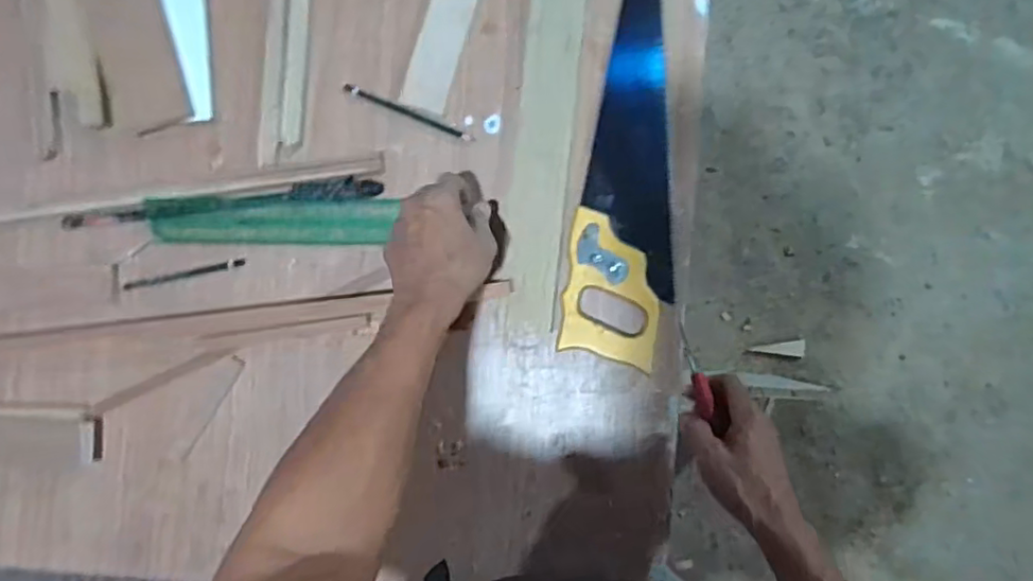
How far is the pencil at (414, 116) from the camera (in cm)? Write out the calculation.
Opposite edges: (343, 87), (469, 137)
Actual span parallel to the image plane ~ 13.2 cm
Span in the image = sqrt((469 - 343)**2 + (137 - 87)**2) = 136 px
Focal length ~ 670 px
Depth = focal length * actual span / span in the image = 670 * 13.2 / 136 = 65.0 cm
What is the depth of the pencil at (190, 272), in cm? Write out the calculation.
Opposite edges: (120, 288), (246, 262)
Actual span parallel to the image plane ~ 12.7 cm
Span in the image = sqrt((246 - 120)**2 + (288 - 262)**2) = 129 px
Depth = focal length * actual span / span in the image = 670 * 12.7 / 129 = 66.0 cm
